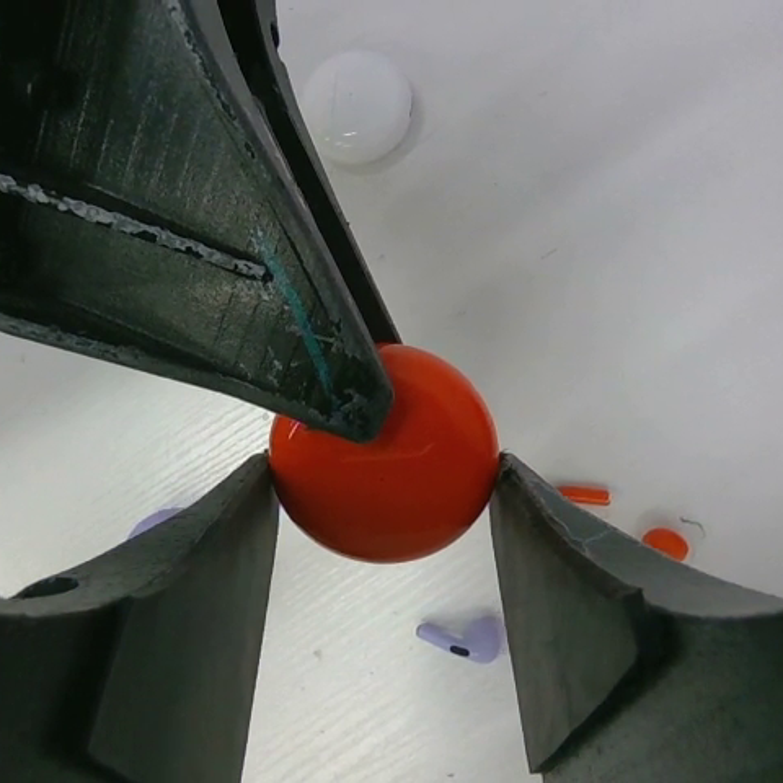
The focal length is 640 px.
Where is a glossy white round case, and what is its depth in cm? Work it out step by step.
Pixel: (361, 101)
Opposite edges: (341, 55), (377, 162)
Size in pixels = √((377 − 341)² + (162 − 55)²) = 113 px
Real size ≈ 5.1 cm
Distance from the camera = focal length × real size / size in pixels = 640 × 5.1 / 113 = 28.9 cm
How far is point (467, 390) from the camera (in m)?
0.130
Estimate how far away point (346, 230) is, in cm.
13.7
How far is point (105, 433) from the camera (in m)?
0.291
